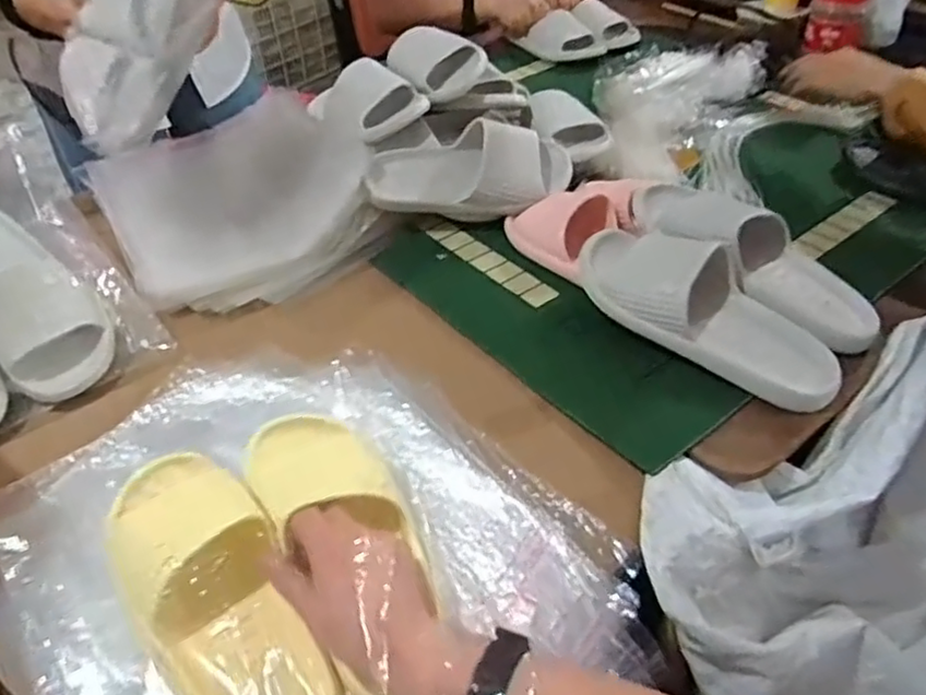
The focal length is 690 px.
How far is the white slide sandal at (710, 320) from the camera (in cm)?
68.8
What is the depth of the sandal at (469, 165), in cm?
87.8
